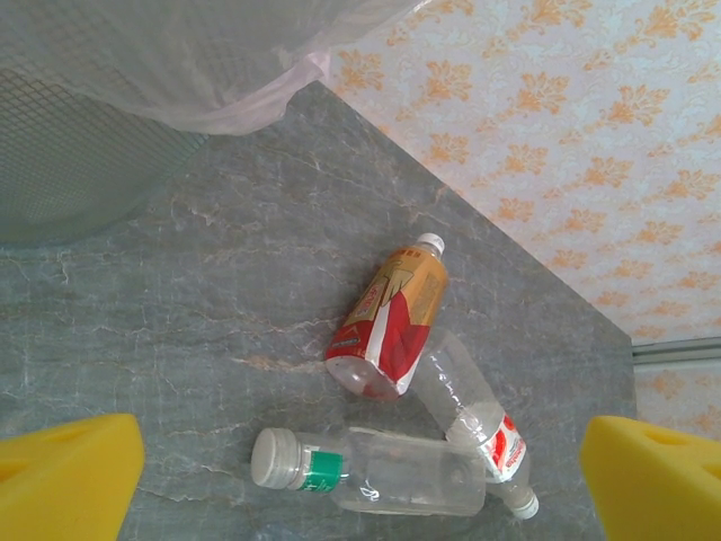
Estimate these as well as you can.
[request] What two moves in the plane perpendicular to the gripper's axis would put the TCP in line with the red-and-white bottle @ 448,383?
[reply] 83 millimetres right and 204 millimetres down
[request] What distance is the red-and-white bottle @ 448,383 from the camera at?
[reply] approx. 416 millimetres
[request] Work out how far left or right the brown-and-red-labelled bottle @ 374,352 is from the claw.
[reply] 11 millimetres right
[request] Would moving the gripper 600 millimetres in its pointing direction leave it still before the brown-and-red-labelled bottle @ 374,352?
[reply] no
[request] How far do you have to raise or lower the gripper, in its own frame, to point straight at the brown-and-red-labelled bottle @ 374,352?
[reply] 140 millimetres down
